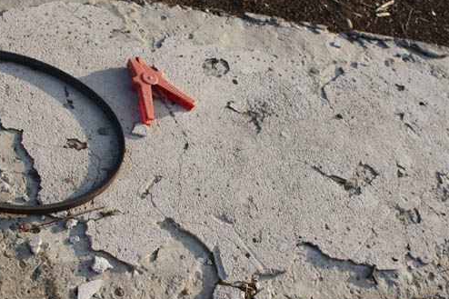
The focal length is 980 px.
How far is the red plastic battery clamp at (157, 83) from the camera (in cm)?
110.4
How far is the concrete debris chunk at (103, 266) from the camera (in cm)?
99.8
